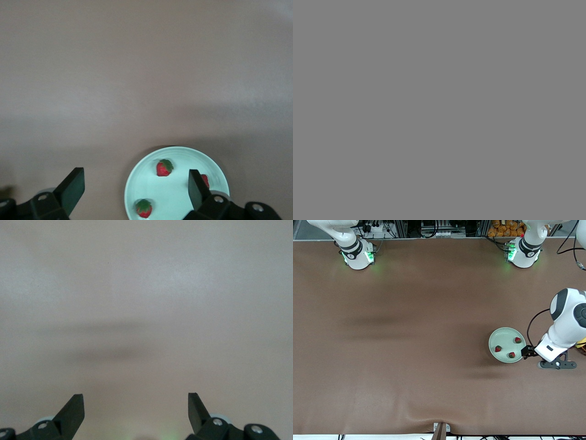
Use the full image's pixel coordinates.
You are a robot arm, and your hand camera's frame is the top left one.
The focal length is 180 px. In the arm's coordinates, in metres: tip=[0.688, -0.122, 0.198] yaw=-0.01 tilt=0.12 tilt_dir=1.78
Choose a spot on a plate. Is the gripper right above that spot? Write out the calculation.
Plate: at (151, 183)
Where the gripper would land: (145, 144)
Offset right in the image ≈ 0.010 m
Offset up in the image ≈ -0.079 m
Image right, in the arm's axes = (cos(yaw), sin(yaw)) = (cos(-0.01), sin(-0.01)) = (1.000, -0.010)
Image up, in the arm's axes = (-sin(yaw), cos(yaw)) = (0.010, 1.000)
Move = offset right × image right + offset up × image up = 0.010 × (1.000, -0.010) + (-0.079) × (0.010, 1.000) = (0.009, -0.079) m
New position = tip + move = (0.688, -0.122) + (0.009, -0.079) = (0.697, -0.201) m
Length of the move = √(0.009² + (-0.079)²) = 0.080 m
Lined up (within 0.02 m)? 0.080 ≥ 0.02, so no
